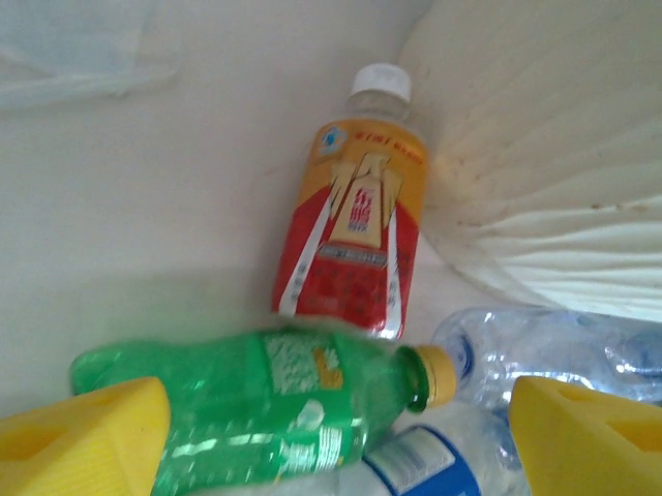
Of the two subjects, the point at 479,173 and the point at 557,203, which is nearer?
the point at 557,203

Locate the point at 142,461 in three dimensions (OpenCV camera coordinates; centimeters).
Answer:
(-3.9, 4.4, 8.3)

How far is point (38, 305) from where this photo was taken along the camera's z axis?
172 millimetres

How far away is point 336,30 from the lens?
0.773 feet

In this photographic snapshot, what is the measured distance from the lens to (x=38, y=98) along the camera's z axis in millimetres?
178

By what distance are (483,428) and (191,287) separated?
0.555ft

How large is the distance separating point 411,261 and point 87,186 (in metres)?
0.149

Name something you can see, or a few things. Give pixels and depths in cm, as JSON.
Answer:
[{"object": "green bottle", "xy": [259, 408], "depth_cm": 14.5}, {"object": "red-orange bottle", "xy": [357, 233], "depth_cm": 16.7}, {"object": "white bin", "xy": [538, 155], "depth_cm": 14.6}]

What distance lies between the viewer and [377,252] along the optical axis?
6.53 inches

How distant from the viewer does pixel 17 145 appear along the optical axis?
174 millimetres

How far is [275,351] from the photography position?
159 mm

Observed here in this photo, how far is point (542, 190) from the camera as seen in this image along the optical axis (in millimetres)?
151

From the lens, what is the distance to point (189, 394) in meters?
0.142

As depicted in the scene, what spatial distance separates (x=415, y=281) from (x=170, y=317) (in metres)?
0.135

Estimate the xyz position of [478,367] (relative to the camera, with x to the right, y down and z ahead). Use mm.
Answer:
(72, 59, 198)

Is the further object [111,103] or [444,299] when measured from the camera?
[444,299]

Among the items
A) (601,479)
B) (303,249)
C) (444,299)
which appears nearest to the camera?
(601,479)

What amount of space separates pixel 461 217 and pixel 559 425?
0.455ft
